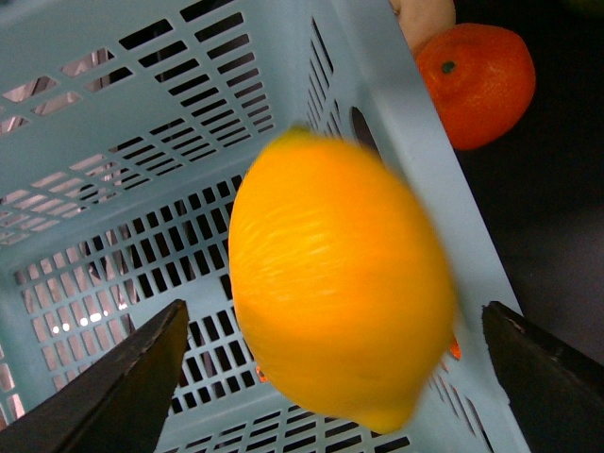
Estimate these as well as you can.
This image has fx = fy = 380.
Prompt: What distance lies between the orange at x=477, y=70 and the tips of the gripper? A rough figure will do.
Response: 258 mm

